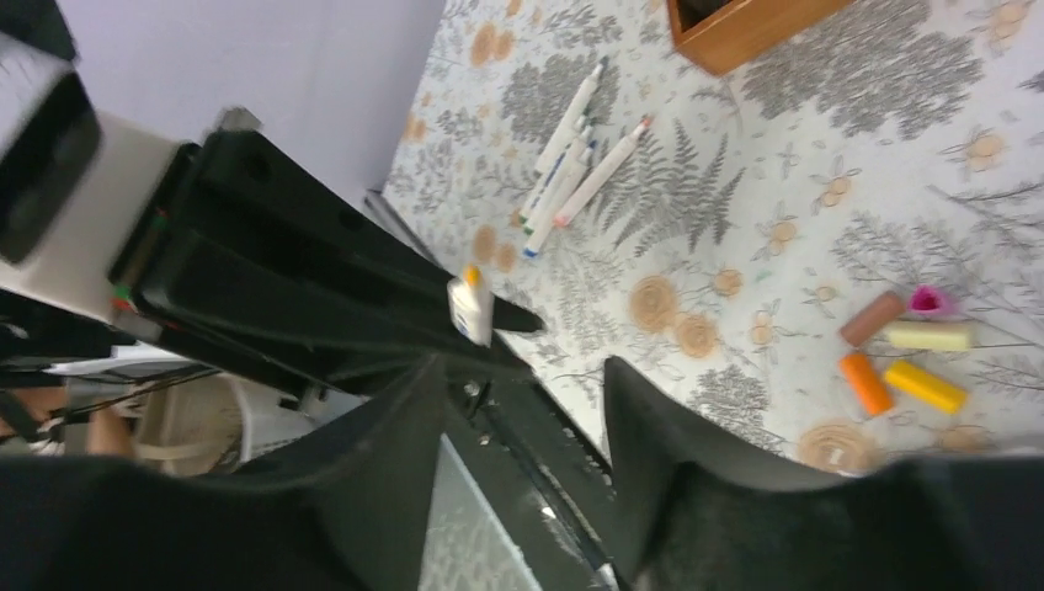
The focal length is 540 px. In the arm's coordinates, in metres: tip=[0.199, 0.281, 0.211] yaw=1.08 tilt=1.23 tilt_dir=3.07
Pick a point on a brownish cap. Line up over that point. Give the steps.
Brownish cap: at (885, 308)
Where the gripper would land: (822, 373)
Gap right in the image ~ 0.035 m
Gap up in the image ~ 0.031 m
Image right, in the arm's axes = (cos(yaw), sin(yaw)) = (cos(1.08), sin(1.08)) = (0.471, 0.882)
Image up, in the arm's axes = (-sin(yaw), cos(yaw)) = (-0.882, 0.471)
Move = gap right * image right + gap up * image up = 0.035 * (0.471, 0.882) + 0.031 * (-0.882, 0.471) = (-0.011, 0.045) m
New position = tip + move = (0.199, 0.281) + (-0.011, 0.045) = (0.188, 0.326) m
Distance to move = sqrt((-0.011)**2 + 0.045**2) = 0.046 m
Already lined up (within 0.02 m)? 0.046 >= 0.02, so no
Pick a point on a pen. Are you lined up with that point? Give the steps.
Pen: at (624, 147)
Where the gripper would land: (822, 373)
Gap right in the image ~ -0.118 m
Gap up in the image ~ 0.166 m
Image right, in the arm's axes = (cos(yaw), sin(yaw)) = (cos(1.08), sin(1.08)) = (0.471, 0.882)
Image up, in the arm's axes = (-sin(yaw), cos(yaw)) = (-0.882, 0.471)
Move = gap right * image right + gap up * image up = -0.118 * (0.471, 0.882) + 0.166 * (-0.882, 0.471) = (-0.202, -0.026) m
New position = tip + move = (0.199, 0.281) + (-0.202, -0.026) = (-0.003, 0.255) m
Distance to move = sqrt((-0.202)**2 + (-0.026)**2) = 0.204 m
Lined up (within 0.02 m)? 0.204 >= 0.02, so no
